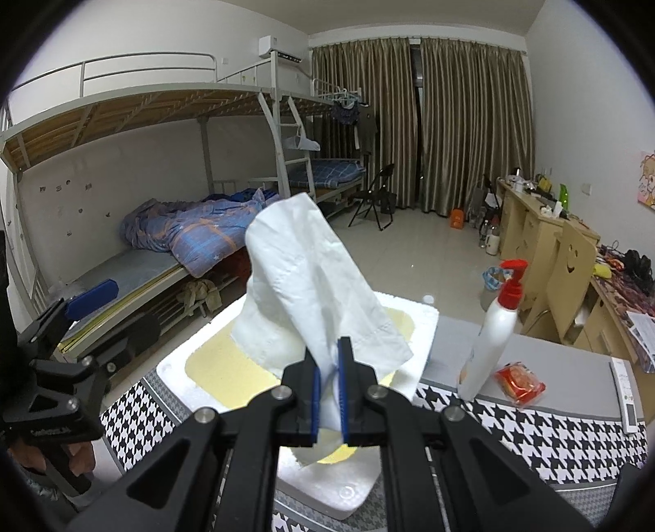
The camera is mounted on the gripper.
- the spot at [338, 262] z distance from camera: 12.6 centimetres
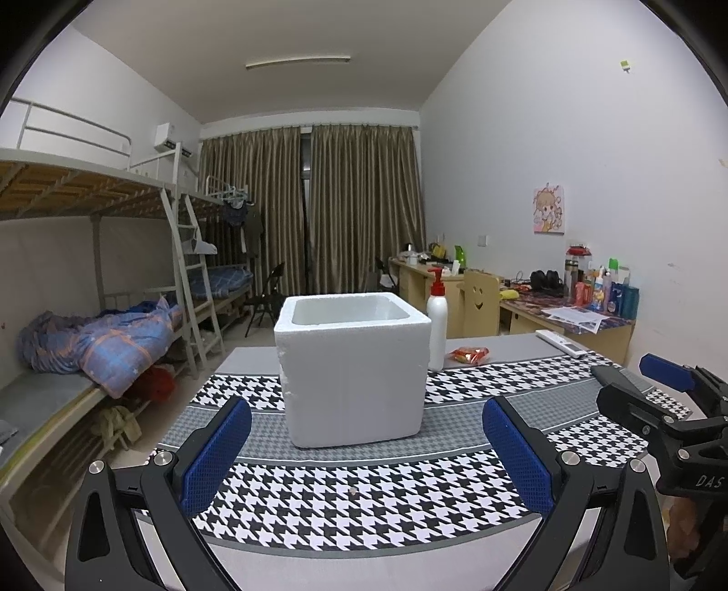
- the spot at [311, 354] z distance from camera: 27.2 centimetres
